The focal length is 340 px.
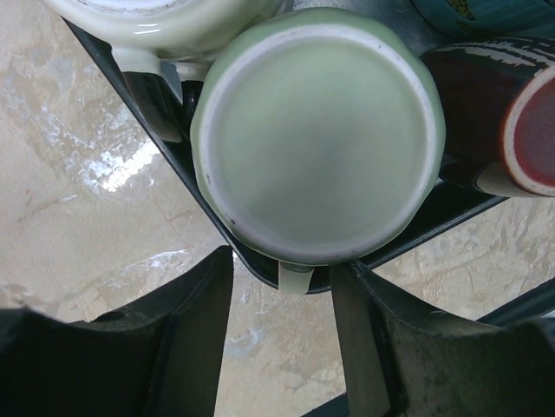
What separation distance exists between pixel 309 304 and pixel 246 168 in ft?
0.478

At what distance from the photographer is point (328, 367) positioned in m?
0.243

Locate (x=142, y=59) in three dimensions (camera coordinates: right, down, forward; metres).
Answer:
(-0.043, -0.047, 0.104)

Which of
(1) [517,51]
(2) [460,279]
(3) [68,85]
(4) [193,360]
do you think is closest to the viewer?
(4) [193,360]

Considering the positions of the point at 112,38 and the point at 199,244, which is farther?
the point at 199,244

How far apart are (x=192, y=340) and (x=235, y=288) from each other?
0.140 m

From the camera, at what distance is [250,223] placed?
107mm

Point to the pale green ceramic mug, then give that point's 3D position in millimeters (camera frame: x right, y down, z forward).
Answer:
(317, 142), at (10, -21, 100)

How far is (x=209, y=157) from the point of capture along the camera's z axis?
0.101 m

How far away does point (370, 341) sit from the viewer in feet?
0.264

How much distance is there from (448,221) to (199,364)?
0.472 feet

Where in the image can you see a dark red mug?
(469, 96)

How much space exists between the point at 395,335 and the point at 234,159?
2.56 inches

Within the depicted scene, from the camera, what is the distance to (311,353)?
239mm

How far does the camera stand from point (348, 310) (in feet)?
0.354

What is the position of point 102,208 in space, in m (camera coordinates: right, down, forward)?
(-0.111, -0.003, 0.208)

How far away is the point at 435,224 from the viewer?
0.180m

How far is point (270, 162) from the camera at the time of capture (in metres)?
0.102
